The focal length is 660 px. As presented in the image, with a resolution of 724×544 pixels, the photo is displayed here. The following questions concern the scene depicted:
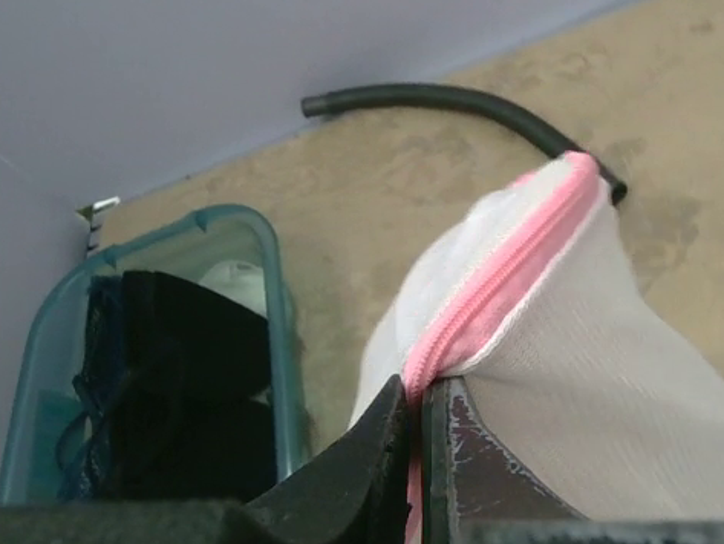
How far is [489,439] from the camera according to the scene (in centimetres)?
10.4

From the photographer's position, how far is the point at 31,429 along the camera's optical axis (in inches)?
22.86

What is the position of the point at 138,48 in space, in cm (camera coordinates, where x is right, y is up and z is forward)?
(-22.2, 22.6, 70.5)

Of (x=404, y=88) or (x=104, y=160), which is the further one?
(x=104, y=160)

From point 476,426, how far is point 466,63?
2.202 ft

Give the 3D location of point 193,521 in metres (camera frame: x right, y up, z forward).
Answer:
(-0.009, -0.013, 0.036)

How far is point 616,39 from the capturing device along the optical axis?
0.64m

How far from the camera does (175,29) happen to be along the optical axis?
692mm

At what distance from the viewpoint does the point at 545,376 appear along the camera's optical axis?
141mm

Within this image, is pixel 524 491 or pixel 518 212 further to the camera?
pixel 518 212

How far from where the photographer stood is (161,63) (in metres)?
0.72

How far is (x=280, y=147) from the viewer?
30.34 inches

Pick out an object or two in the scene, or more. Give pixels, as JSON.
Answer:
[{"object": "white mesh laundry bag", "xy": [602, 359]}, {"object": "teal plastic bin", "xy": [293, 359]}]

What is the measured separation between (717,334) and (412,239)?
28.1 cm

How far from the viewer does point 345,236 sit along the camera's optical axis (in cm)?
65.8

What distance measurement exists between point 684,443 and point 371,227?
510mm

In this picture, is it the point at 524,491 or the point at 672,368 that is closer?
the point at 524,491

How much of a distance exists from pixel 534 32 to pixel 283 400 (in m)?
0.49
